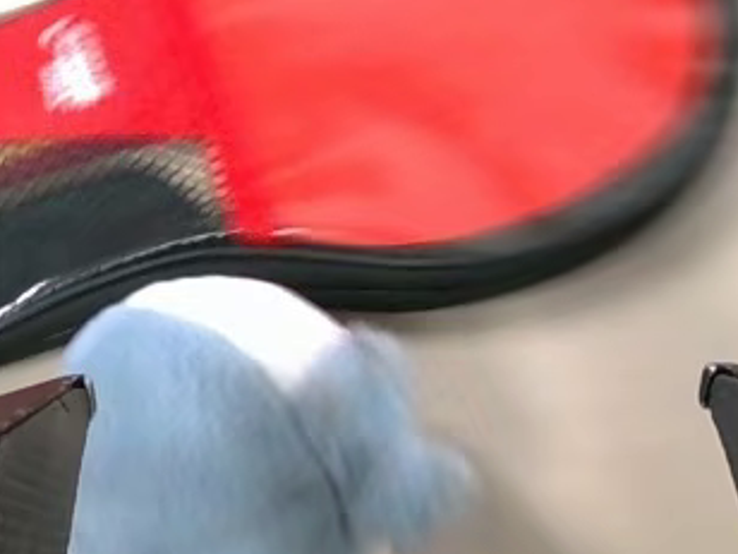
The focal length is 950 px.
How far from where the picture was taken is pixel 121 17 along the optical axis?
0.941 ft

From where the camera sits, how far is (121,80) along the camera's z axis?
27.6 centimetres

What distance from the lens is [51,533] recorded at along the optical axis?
0.291 feet

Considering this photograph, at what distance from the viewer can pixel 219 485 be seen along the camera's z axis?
0.525 ft
